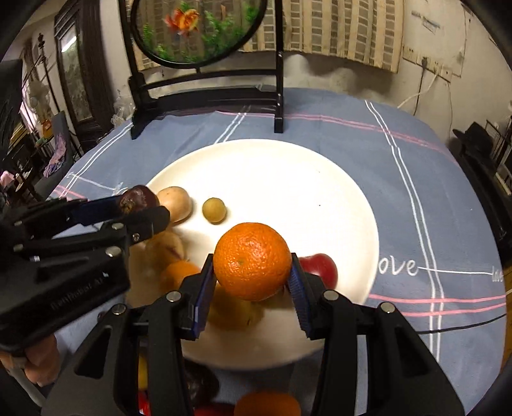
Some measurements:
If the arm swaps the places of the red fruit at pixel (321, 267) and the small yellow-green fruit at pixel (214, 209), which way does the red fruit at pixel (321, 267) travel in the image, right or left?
Left
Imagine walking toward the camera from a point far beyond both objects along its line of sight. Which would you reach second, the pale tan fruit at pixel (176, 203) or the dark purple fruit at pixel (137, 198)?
The dark purple fruit
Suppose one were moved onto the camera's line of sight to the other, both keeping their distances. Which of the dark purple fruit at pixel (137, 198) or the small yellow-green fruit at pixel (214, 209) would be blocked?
The small yellow-green fruit
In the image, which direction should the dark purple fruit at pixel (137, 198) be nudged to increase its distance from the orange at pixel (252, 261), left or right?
Left
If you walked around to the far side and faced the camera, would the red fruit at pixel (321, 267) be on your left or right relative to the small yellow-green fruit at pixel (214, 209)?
Left
